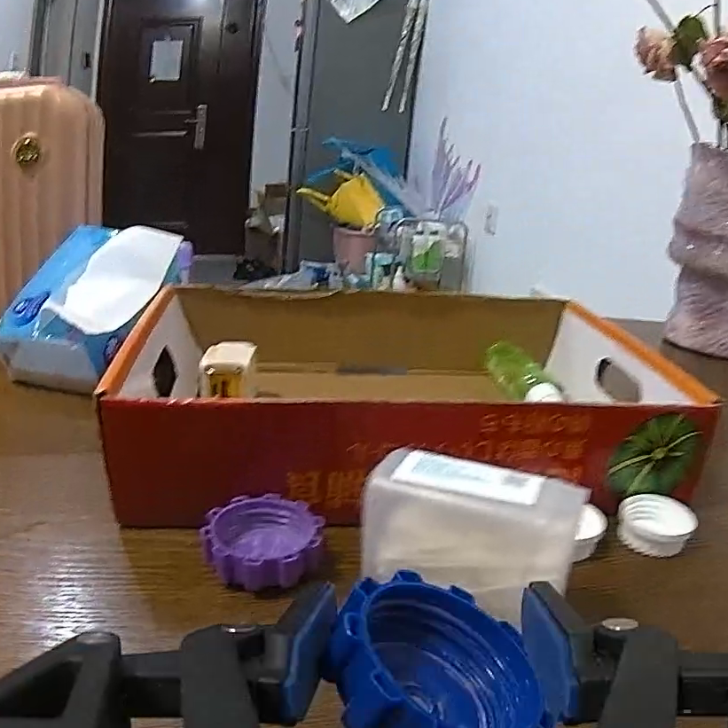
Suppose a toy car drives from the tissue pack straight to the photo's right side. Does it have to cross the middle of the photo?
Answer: yes
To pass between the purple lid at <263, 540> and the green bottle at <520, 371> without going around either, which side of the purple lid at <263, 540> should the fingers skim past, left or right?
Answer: right
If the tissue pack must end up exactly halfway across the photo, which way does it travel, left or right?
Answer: right
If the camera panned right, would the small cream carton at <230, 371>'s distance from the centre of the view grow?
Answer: yes
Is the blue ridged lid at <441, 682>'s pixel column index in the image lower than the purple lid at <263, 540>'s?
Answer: no
